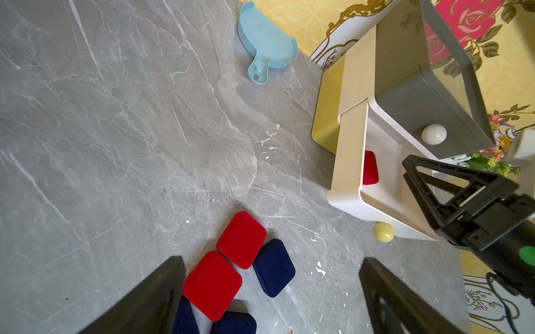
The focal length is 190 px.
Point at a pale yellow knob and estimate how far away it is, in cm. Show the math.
Pixel: (384, 232)
Endpoints: (374, 232), (394, 232)
Apparent span = 394 − 374 = 20 px
True span ≈ 2.8 cm
Depth = focal length × true span / apparent span = 190 × 2.8 / 20 = 26.6 cm
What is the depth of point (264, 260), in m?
0.264
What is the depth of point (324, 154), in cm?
41.2
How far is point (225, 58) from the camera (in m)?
0.345
